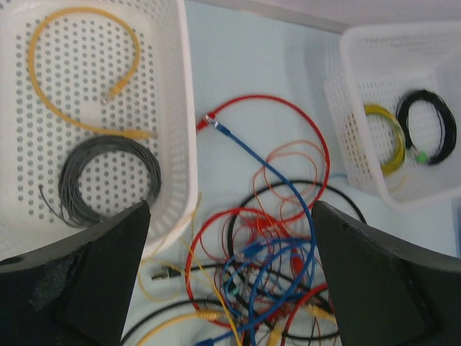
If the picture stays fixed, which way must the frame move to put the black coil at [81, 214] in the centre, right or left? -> left
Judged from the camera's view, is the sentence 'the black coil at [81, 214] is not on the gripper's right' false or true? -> true
